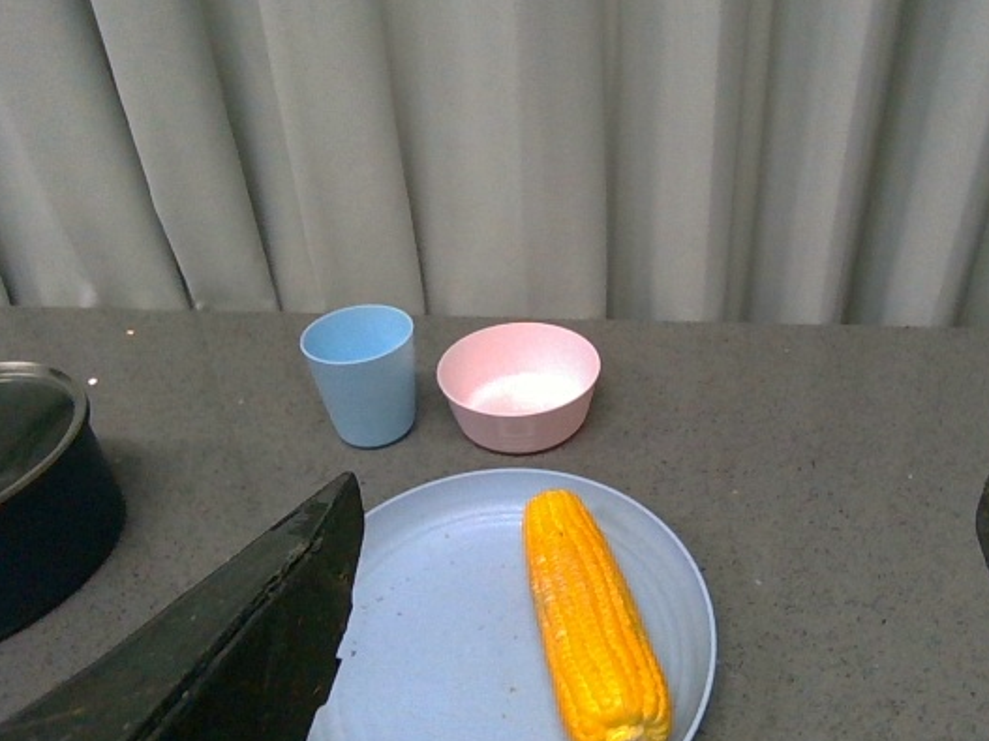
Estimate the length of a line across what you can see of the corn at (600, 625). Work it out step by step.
Physical size ≈ 4.8 cm
Edges: (543, 640), (639, 616)
Size in the image = √((639 − 543)² + (640 − 616)²) = 99 px
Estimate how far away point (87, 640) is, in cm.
40.8
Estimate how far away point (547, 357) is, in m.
0.604
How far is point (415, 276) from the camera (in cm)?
69.5
